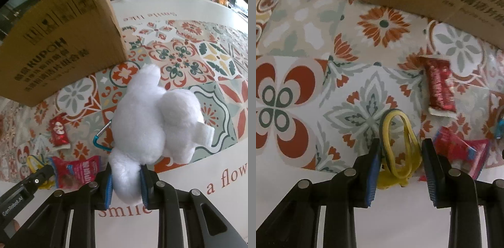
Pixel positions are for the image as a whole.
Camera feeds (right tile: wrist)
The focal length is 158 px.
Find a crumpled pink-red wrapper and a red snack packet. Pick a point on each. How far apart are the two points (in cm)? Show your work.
Crumpled pink-red wrapper: at (462, 152), depth ≈ 12.9 cm
Red snack packet: at (439, 88), depth ≈ 13.8 cm
Difference across the image ≈ 6.1 cm
Depth difference = 13.8 - 12.9 = 0.9 cm
Straight-line distance = sqrt(difference across the image^2 + depth difference^2) = sqrt(6.1^2 + 0.9^2) = 6.2 cm
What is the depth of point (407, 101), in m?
0.147
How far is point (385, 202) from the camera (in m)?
0.129
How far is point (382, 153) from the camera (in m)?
0.112
